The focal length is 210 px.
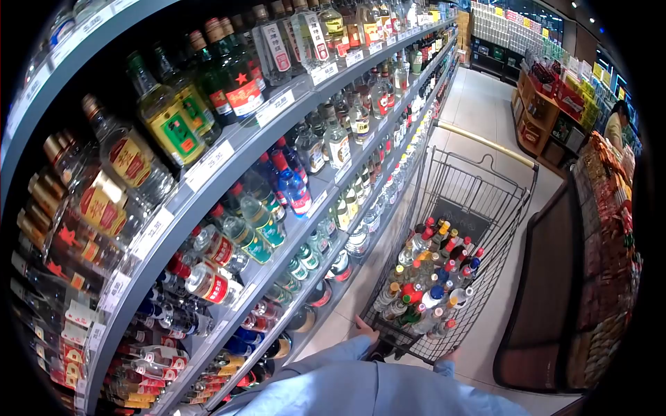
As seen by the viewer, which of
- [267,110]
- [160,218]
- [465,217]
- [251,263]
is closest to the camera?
[160,218]

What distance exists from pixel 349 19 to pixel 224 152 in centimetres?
63.9

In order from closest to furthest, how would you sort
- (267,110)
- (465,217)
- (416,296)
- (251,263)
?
(267,110), (251,263), (416,296), (465,217)

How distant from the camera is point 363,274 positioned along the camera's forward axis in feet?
4.352

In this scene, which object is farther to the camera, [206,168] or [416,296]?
[416,296]

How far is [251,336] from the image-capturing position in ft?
2.372

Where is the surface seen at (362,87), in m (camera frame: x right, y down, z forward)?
(0.174, -0.509, 0.808)

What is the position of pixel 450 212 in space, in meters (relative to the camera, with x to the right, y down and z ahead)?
(0.542, 0.027, 0.785)

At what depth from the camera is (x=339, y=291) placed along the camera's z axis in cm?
118.1

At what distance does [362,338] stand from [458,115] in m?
2.468

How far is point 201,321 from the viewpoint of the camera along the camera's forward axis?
502 millimetres

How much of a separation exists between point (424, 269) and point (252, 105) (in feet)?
2.664

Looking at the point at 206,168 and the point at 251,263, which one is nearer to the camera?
the point at 206,168

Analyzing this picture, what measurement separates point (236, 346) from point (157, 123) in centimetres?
83.1

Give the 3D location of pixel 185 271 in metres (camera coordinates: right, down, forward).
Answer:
(-0.296, 0.143, 0.380)

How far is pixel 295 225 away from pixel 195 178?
0.380 meters

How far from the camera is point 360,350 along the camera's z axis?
1.517 ft

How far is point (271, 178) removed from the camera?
1.983 feet

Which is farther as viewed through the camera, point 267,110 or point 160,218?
point 267,110

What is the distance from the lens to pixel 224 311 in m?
0.543

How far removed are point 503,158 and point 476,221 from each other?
1127 millimetres

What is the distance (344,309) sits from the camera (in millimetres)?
1230

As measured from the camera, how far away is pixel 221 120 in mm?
422
